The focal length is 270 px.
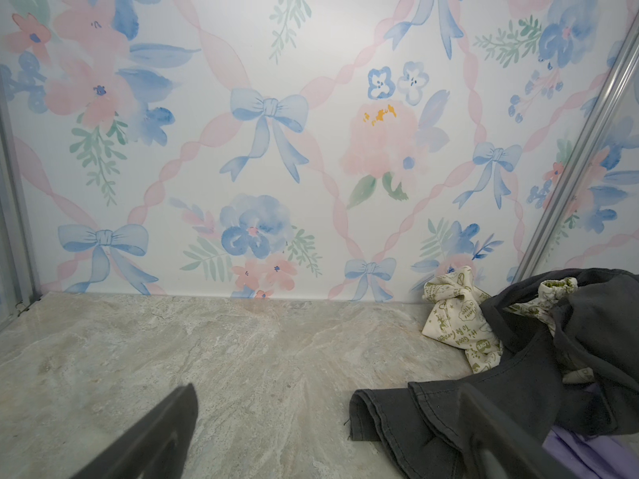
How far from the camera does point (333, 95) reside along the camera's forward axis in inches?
20.97

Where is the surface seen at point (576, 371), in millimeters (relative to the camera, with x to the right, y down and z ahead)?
(394, 189, 399)

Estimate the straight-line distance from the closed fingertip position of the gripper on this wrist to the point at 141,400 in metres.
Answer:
0.37

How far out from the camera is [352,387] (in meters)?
0.43

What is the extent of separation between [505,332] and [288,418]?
430 mm

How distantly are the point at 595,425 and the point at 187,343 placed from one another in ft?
2.06

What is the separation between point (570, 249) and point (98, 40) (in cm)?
110.5

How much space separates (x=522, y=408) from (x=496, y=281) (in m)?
0.51

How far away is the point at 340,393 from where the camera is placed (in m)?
0.41

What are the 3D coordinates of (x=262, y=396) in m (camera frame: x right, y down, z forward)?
(-0.081, 0.212, 0.385)

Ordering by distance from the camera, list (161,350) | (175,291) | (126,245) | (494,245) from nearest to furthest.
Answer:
1. (161,350)
2. (126,245)
3. (175,291)
4. (494,245)

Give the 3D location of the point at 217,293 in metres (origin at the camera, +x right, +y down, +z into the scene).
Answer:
(-0.228, 0.113, 0.602)

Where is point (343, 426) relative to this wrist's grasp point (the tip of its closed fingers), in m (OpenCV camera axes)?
(0.033, 0.189, 0.273)

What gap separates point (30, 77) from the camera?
0.42 meters

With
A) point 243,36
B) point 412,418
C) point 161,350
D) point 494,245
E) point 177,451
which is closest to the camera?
point 177,451

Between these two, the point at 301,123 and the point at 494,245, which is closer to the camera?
the point at 301,123

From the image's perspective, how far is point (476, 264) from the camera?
2.536 feet

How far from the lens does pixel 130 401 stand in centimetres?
34.4

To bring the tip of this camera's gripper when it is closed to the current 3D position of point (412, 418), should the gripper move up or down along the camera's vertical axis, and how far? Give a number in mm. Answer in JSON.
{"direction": "down", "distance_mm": 176}

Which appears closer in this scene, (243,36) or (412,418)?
(412,418)

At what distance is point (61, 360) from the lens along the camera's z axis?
378 millimetres

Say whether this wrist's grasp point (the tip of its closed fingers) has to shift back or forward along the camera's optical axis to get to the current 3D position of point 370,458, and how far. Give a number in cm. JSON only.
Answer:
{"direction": "forward", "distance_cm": 24.0}

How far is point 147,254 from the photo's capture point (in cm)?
54.2

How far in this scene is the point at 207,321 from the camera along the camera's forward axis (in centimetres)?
50.4

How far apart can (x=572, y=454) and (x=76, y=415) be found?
66.5cm

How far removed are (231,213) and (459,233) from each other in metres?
0.58

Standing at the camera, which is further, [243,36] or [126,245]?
[126,245]
